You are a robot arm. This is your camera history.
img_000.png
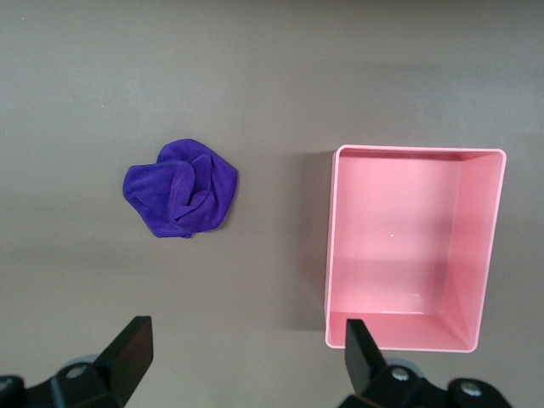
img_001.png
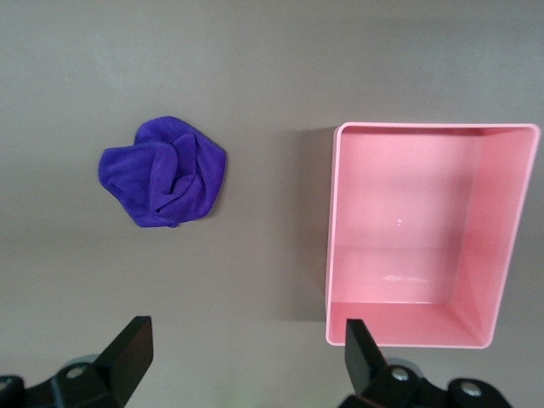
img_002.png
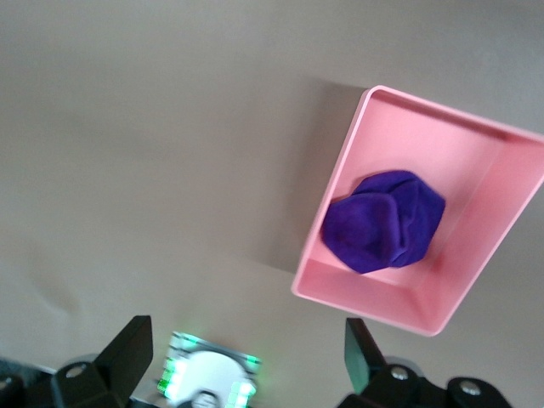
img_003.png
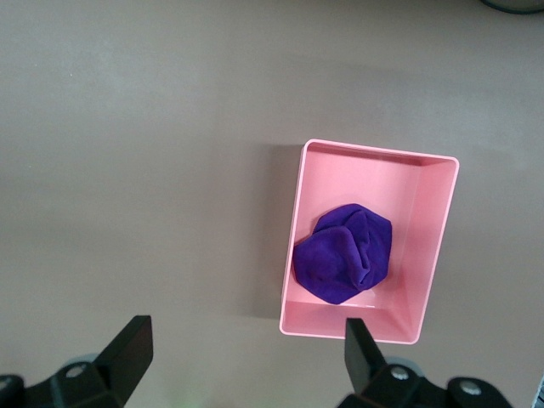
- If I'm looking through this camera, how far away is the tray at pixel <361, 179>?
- 59.5 cm.
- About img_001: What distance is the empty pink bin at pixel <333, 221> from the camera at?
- 43.8 cm.
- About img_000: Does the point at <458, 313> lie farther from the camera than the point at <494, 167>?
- Yes.
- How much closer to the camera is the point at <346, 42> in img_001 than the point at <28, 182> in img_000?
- 13.6 cm.
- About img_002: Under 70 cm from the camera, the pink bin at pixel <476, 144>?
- Yes.
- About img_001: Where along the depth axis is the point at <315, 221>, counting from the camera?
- 53.1 cm.
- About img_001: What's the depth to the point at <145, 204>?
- 51.7 cm.
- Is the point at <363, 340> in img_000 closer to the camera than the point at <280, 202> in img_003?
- Yes.
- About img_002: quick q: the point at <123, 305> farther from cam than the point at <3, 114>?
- Yes.
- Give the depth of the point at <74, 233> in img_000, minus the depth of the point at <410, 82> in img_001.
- 14.1 cm.
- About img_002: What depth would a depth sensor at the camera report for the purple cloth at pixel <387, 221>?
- 50.2 cm.
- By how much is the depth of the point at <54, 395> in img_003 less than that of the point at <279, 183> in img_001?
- 42.2 cm.
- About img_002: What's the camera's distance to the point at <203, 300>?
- 66.0 cm.
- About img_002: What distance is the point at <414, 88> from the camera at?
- 46.1 cm.
